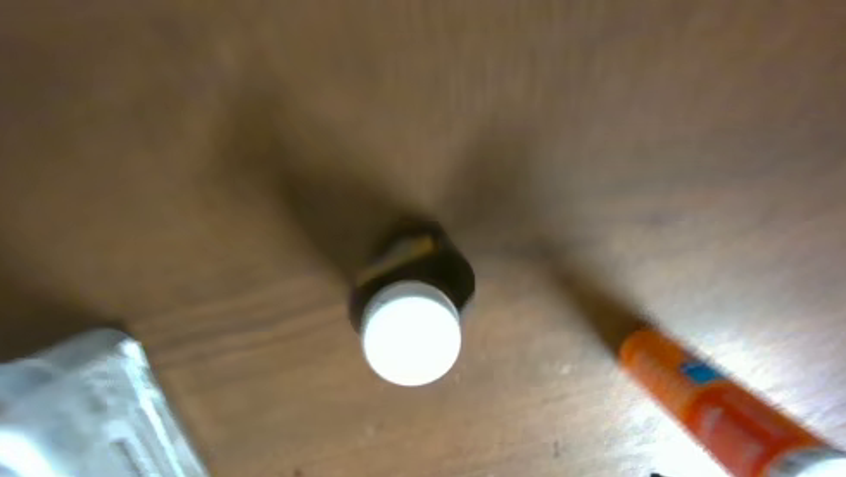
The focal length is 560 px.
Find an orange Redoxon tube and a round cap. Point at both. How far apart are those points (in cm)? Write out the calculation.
Orange Redoxon tube: at (750, 434), depth ~ 17.8 cm
Round cap: at (411, 318), depth ~ 16.8 cm
Difference in the image plane ~ 11.5 cm
Depth difference = 17.8 - 16.8 = 1.0 cm
Total distance = sqrt(difference in the image plane**2 + depth difference**2) = sqrt(11.5**2 + 1.0**2) = 11.5 cm
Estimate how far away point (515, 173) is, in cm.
26.4
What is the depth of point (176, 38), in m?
0.26
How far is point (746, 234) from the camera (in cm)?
26.5
